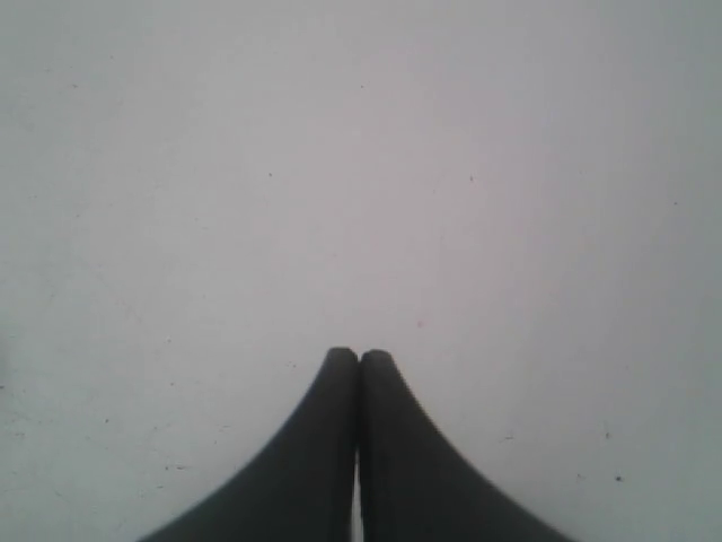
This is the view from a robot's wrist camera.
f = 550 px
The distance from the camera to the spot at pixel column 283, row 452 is 0.078 m.
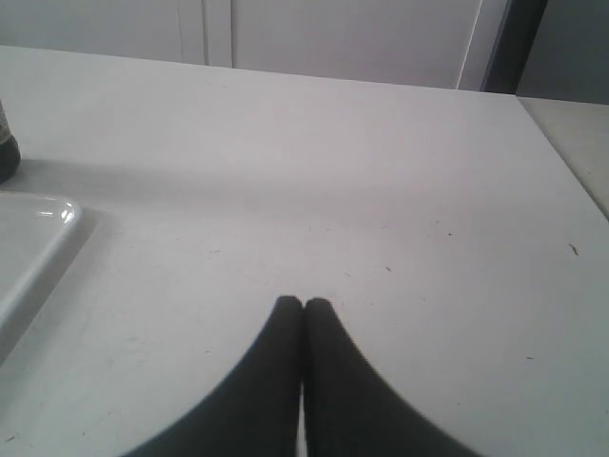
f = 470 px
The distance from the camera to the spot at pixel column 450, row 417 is 0.276 m.
